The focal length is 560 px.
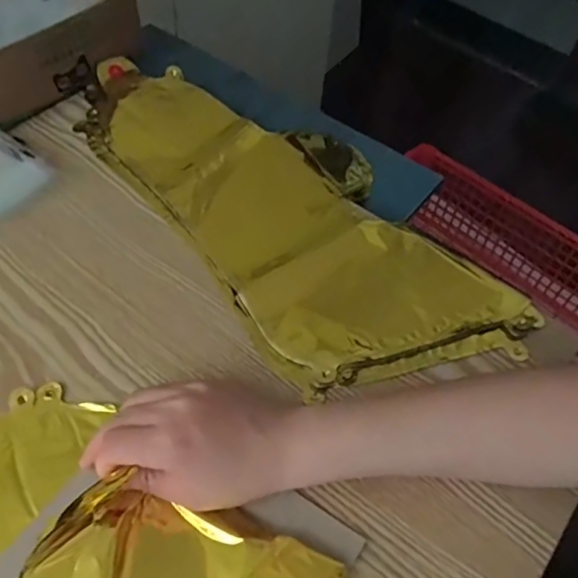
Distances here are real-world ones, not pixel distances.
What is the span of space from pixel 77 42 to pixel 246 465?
0.437 metres

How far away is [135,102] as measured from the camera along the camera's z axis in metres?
0.553

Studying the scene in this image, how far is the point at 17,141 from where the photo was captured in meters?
0.503

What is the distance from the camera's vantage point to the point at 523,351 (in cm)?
41.1

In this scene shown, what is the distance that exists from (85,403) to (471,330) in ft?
0.922

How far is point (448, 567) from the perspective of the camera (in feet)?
1.069

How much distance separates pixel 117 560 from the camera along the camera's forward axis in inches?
11.72

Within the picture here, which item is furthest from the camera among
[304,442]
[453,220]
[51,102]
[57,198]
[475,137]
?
[475,137]

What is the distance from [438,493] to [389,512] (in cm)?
3.4

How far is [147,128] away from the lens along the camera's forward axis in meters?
0.533

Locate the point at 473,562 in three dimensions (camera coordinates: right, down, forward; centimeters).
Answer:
(10.7, 15.9, 32.8)

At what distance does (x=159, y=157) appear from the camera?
1.681ft

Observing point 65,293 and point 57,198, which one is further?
point 57,198

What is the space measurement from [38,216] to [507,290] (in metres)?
0.384

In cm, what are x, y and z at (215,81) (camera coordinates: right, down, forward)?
(-8.4, -23.6, 64.3)

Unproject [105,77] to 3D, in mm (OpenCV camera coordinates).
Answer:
(-184, -212, 565)

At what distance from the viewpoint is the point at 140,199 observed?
0.484m

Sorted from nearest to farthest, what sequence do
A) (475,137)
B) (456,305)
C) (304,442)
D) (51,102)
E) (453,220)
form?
1. (304,442)
2. (456,305)
3. (51,102)
4. (453,220)
5. (475,137)

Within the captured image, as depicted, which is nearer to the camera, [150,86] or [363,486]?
[363,486]

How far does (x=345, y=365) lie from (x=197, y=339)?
109 millimetres

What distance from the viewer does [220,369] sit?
0.394m

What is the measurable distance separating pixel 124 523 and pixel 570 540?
1.977 ft

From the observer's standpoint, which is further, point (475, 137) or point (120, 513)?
point (475, 137)
